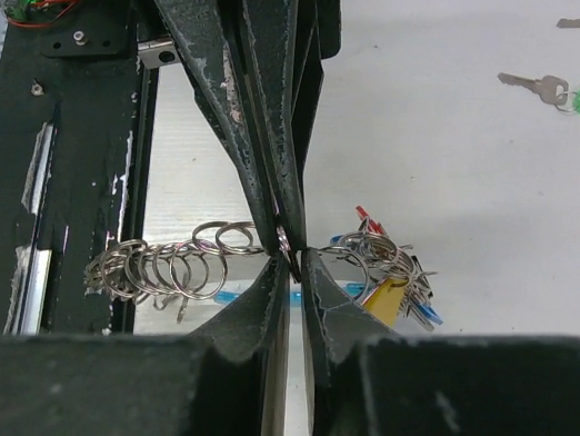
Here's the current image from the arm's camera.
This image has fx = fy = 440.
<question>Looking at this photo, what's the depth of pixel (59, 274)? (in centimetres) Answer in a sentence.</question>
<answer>Pixel (59, 274) lies at roughly 30 centimetres from the camera.</answer>
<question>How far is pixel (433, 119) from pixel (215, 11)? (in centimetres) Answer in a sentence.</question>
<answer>The distance separating pixel (433, 119) and pixel (215, 11) is roughly 25 centimetres.</answer>
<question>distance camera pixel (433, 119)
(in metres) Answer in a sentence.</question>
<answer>The z-distance from the camera to pixel (433, 119) is 0.32 metres.</answer>
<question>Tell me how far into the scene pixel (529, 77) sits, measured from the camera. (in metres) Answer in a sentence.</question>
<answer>The z-distance from the camera to pixel (529, 77) is 0.33 metres.</answer>
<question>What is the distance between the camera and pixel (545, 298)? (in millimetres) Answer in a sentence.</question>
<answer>From where the picture was taken, pixel (545, 298) is about 277 millimetres away.</answer>
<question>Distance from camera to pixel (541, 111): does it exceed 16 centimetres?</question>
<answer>yep</answer>
